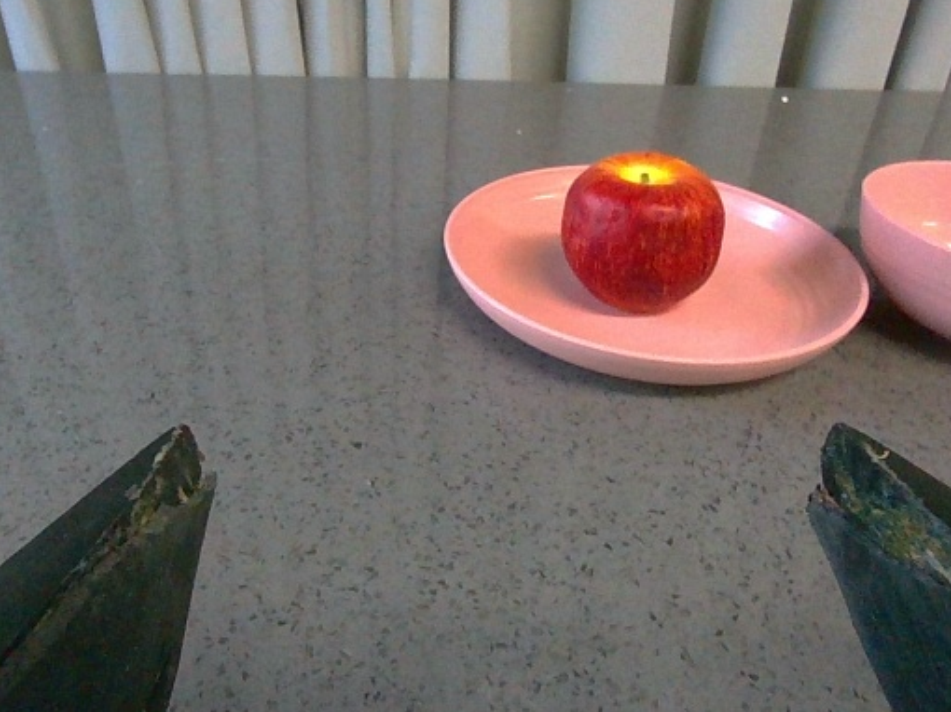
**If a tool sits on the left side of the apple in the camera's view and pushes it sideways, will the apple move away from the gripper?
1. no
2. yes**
2. yes

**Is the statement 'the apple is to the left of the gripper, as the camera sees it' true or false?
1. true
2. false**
2. false

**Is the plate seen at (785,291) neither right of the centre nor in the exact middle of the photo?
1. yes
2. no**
2. no

